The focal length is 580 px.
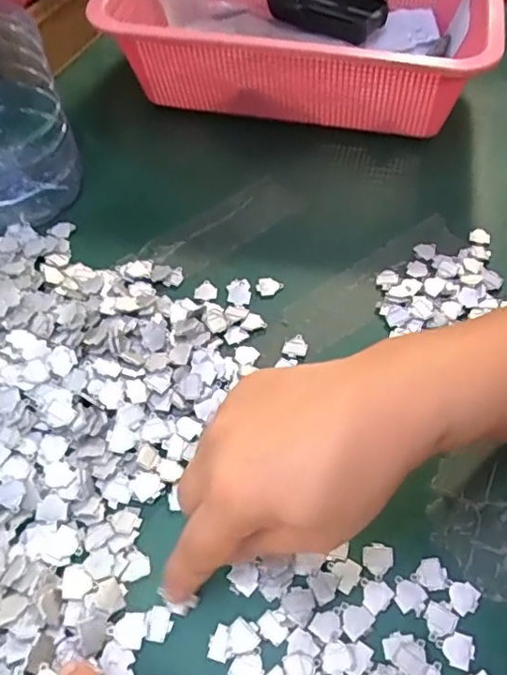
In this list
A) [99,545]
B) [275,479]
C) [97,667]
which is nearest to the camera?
[275,479]

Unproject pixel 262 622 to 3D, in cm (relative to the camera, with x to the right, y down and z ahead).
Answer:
(0.5, 12.6, 25.8)

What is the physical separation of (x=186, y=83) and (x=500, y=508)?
375 mm

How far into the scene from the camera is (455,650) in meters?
0.246

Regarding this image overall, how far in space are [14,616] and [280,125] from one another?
0.382 m

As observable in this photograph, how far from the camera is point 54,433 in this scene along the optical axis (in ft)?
1.006

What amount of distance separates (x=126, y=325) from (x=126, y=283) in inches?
1.76

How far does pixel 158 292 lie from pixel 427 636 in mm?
245

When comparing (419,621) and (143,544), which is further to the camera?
(143,544)

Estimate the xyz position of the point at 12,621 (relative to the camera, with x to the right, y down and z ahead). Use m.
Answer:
(-0.101, 0.120, 0.255)

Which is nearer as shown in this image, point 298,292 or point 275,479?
point 275,479

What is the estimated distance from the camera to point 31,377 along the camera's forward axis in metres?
0.313

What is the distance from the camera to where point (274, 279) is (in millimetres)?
377

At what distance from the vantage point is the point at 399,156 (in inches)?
18.07

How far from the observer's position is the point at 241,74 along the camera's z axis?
1.418ft

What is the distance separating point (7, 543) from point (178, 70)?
1.125 feet

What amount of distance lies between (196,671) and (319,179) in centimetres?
33.4

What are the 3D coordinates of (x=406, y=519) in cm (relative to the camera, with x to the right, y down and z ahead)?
(7.6, 9.0, 28.2)

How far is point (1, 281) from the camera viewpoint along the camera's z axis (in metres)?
0.362

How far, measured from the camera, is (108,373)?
0.319 m

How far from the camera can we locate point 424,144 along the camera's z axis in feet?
1.517

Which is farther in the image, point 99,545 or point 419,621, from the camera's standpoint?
point 99,545

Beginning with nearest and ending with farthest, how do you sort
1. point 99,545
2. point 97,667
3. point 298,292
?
point 97,667
point 99,545
point 298,292
